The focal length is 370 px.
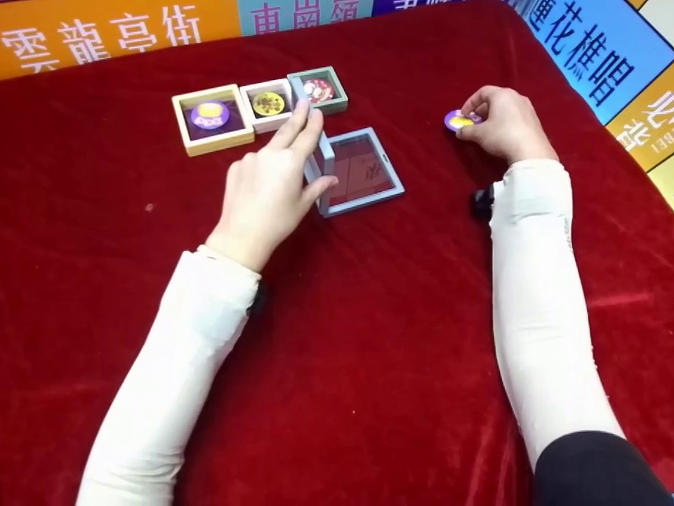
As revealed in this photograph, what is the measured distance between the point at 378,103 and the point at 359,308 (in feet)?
1.017

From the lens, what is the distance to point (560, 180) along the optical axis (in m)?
0.397

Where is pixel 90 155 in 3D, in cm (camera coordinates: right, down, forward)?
(-31.7, -12.5, 46.0)

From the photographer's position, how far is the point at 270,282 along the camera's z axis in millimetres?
409

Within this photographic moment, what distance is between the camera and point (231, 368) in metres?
0.368

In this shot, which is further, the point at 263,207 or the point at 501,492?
the point at 501,492

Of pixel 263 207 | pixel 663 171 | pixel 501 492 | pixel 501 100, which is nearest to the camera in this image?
pixel 263 207

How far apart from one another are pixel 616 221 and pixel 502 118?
0.216m

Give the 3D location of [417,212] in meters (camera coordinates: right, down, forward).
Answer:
(0.100, -0.050, 0.470)

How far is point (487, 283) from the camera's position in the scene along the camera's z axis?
43.7 centimetres

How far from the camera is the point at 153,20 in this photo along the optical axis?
0.529 meters

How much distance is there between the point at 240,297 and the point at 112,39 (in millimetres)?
490

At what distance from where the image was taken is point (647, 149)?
59.1 cm

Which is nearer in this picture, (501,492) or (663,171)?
(501,492)

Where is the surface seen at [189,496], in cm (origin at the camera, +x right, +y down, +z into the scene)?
(-13.3, 21.7, 32.0)

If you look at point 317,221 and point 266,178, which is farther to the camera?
point 317,221

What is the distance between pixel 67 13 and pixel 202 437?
1.875 ft

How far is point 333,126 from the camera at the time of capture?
1.728 ft

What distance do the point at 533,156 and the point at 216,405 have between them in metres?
0.410

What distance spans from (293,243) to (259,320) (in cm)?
10.0

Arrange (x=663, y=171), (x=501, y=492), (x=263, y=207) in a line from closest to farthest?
(x=263, y=207) < (x=501, y=492) < (x=663, y=171)

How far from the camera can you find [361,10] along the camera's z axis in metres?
0.626

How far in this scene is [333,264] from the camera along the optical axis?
42.9 centimetres
